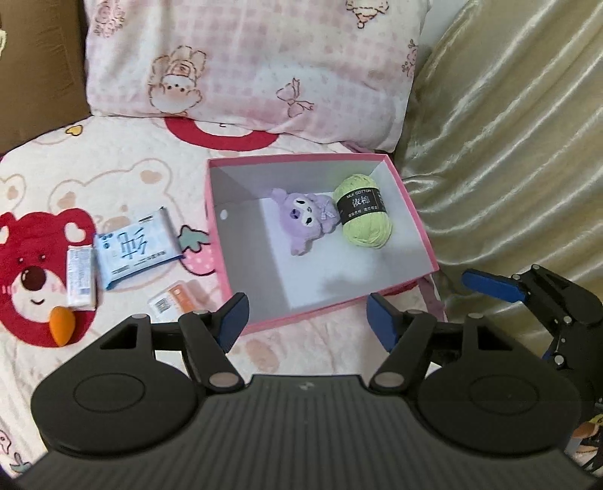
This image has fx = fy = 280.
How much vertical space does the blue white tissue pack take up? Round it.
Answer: 2 cm
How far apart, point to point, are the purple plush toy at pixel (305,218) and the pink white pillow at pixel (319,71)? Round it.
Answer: 26 cm
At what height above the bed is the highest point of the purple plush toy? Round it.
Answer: 3 cm
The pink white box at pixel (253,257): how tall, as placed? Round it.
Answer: 11 cm
